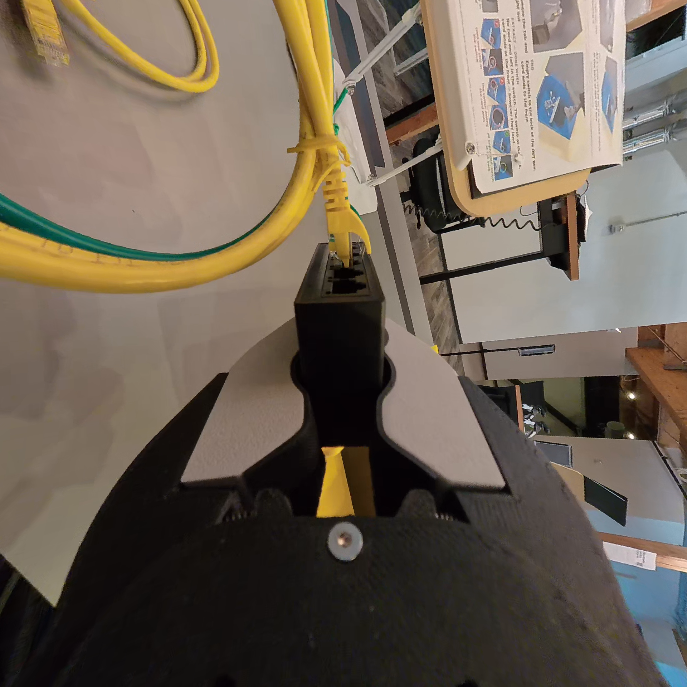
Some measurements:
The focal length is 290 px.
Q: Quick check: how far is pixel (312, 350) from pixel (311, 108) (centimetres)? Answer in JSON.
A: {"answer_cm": 7.0}
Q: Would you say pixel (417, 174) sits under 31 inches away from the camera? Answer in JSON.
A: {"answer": false}
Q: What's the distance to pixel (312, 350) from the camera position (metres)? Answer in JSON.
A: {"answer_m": 0.080}
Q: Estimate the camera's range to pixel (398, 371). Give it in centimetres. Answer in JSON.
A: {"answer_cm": 9.4}
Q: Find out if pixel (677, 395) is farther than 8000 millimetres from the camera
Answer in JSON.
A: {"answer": false}
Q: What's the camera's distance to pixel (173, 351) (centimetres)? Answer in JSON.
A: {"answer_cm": 19.5}
